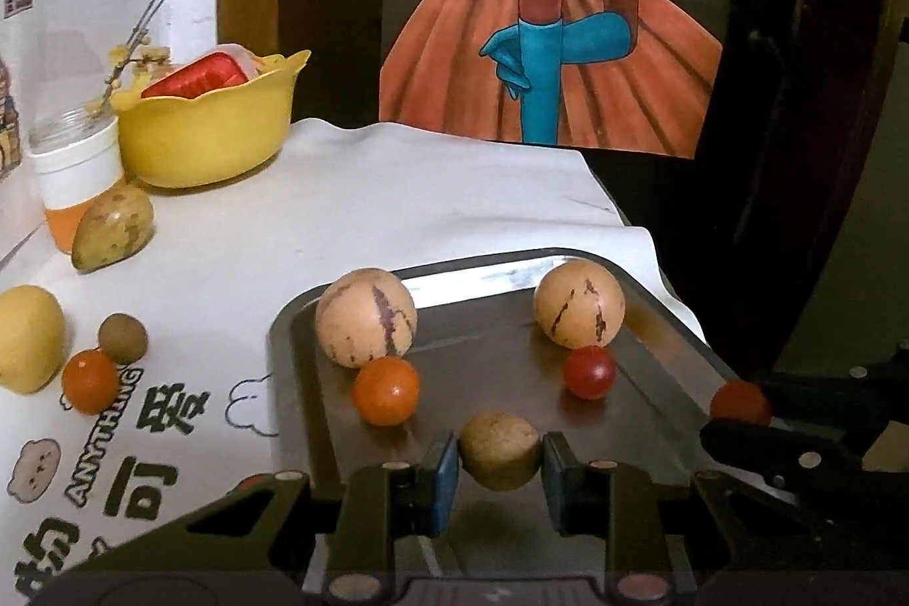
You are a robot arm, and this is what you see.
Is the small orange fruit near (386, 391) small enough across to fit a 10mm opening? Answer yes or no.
no
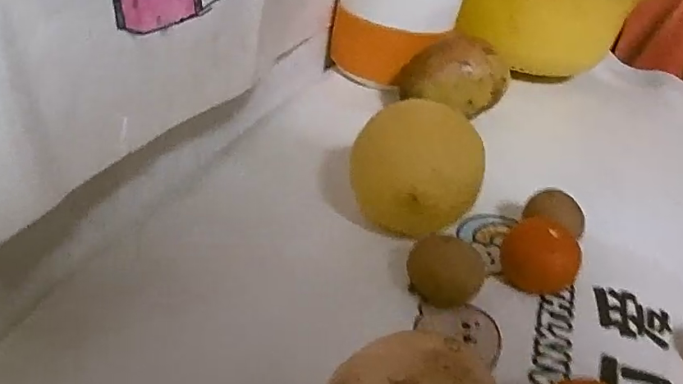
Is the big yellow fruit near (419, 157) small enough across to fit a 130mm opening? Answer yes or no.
yes
